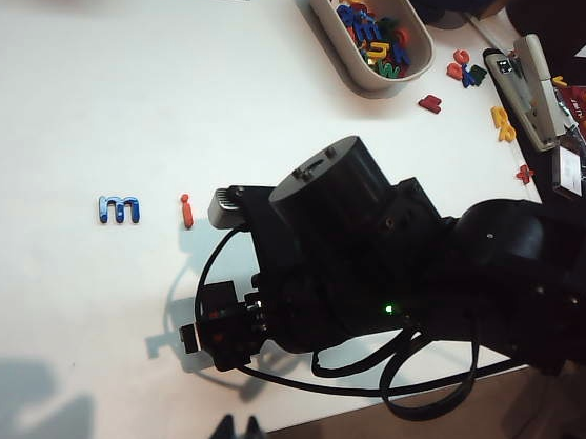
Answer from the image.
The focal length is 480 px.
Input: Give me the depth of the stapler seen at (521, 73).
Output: 0.694 m
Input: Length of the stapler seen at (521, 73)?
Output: 0.149 m
